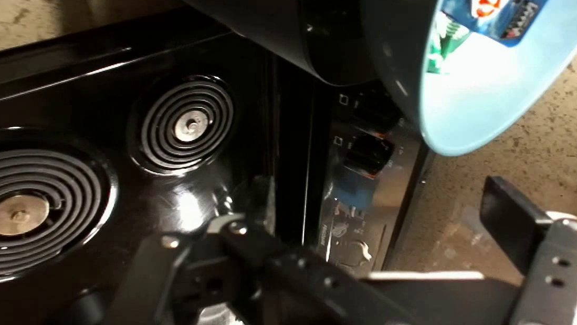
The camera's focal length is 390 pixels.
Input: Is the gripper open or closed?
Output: Open
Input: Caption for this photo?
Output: Robot gripper over a black coil stove
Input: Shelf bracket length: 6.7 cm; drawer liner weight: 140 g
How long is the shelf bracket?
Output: 6.7 cm
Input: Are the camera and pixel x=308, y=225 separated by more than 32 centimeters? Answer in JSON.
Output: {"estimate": true}
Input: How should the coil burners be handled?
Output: Check they're cool before touching
